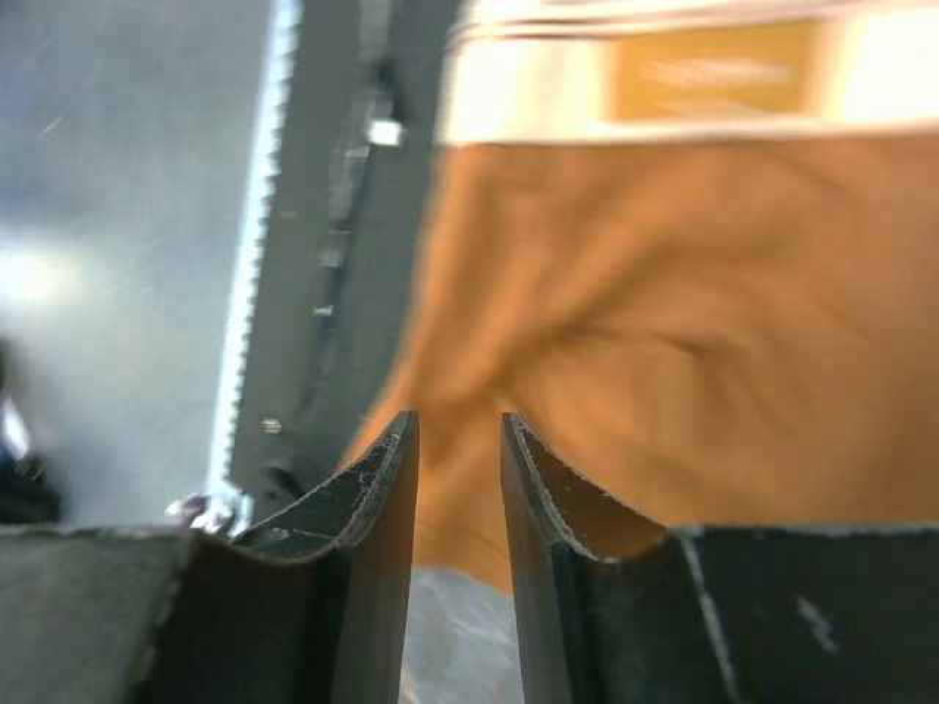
[request] For the gold COTTON label at 738,72, what's the left/right correction for the gripper? Answer in centimetres.
[reply] The left/right gap between the gripper fingers and the gold COTTON label at 738,72 measures 7.4 cm to the right.
[request] Camera view: the brown underwear at 706,316 left or right of the gripper?
[reply] Compared with the jaws, the brown underwear at 706,316 is off to the right.
[request] How big is the sideways gap from the hand to the cream waistband at 525,74, and which way? Answer in centimetres.
[reply] The horizontal offset in the image from the tool tip to the cream waistband at 525,74 is 1.9 cm to the right.
[request] For this image, determine the depth of the brown underwear at 706,316. Answer in centimetres.
[reply] From where the picture was taken, the brown underwear at 706,316 is about 17.0 cm away.
[request] How far forward along the gripper's pointing direction does the gold COTTON label at 738,72 sit relative to the gripper's fingertips? Answer in centimetres.
[reply] The remaining forward travel before the fingers are even with the gold COTTON label at 738,72 is 7.2 cm.
